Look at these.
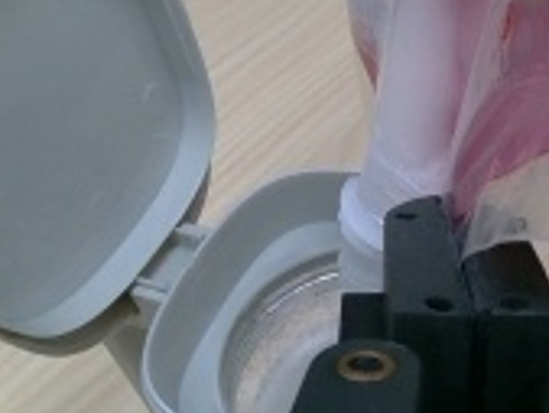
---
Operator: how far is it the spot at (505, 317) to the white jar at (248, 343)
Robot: 10.1 cm
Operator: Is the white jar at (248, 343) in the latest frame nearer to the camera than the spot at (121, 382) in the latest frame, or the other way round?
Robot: the white jar at (248, 343) in the latest frame
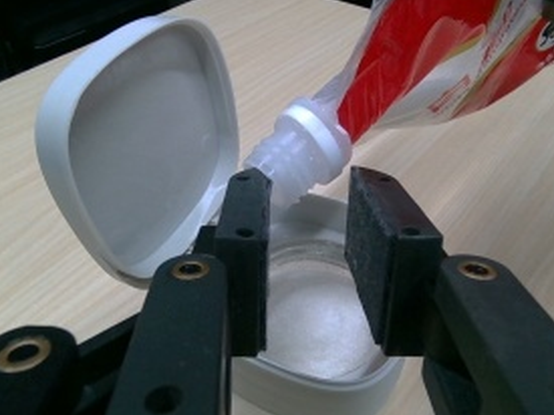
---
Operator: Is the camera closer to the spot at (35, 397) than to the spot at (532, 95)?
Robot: yep
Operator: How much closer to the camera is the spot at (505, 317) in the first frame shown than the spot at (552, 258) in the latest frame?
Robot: 19.7 cm
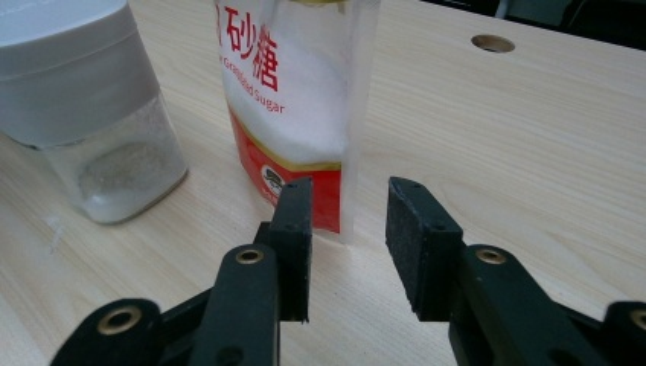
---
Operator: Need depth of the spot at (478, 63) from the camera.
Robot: 35.5 cm
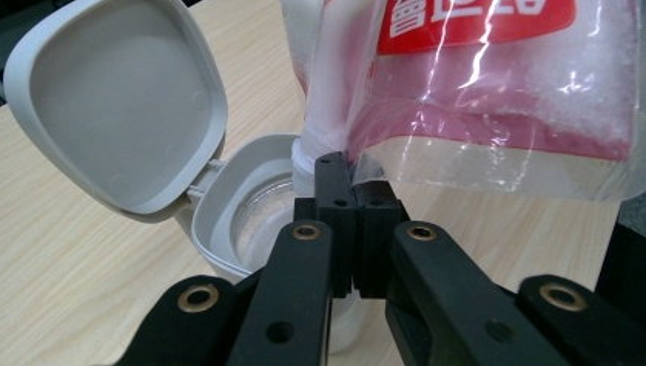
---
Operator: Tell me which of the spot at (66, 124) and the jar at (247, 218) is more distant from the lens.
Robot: the jar at (247, 218)
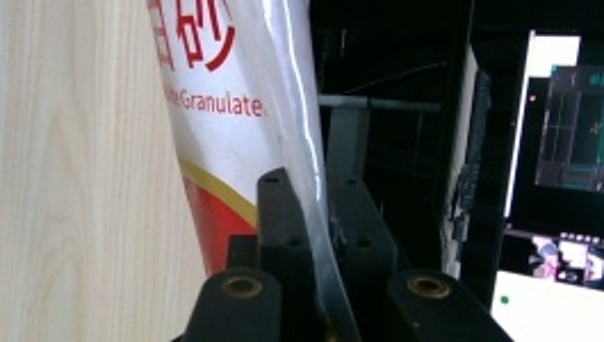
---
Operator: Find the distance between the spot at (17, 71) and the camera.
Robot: 24.9 cm
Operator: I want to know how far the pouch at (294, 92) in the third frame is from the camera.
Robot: 13.1 cm
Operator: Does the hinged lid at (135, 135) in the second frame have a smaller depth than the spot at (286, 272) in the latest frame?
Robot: nope
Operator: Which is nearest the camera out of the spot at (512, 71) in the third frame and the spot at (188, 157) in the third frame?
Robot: the spot at (188, 157) in the third frame
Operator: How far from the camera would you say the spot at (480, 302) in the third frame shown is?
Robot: 6.0 cm
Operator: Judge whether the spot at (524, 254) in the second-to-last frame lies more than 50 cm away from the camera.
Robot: nope
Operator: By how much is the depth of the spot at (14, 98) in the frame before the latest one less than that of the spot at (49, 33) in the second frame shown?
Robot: 98.5 cm
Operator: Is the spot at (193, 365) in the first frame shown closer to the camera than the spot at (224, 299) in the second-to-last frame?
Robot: nope
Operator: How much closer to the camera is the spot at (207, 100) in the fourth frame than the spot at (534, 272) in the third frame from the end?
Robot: 2.7 cm
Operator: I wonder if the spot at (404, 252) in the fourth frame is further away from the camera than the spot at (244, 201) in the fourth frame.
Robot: nope
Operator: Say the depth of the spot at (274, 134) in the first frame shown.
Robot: 35.0 cm
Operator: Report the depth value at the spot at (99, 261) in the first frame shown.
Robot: 15.7 cm
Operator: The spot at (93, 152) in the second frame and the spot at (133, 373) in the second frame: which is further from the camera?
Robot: the spot at (93, 152) in the second frame
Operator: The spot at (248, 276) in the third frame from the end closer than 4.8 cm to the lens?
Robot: nope
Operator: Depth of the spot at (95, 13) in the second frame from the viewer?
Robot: 113.1 cm
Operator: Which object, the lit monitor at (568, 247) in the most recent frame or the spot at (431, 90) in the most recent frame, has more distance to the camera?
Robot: the spot at (431, 90) in the most recent frame
